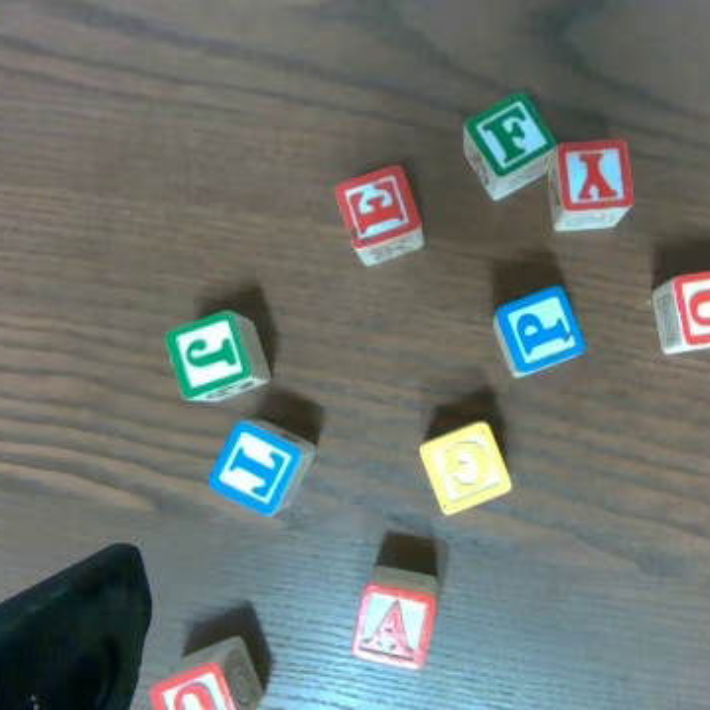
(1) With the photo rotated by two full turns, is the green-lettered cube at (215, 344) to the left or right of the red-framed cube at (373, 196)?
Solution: left
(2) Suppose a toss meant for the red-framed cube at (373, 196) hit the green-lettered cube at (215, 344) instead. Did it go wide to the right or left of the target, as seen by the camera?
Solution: left
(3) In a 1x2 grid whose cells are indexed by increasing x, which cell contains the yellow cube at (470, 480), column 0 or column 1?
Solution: column 1
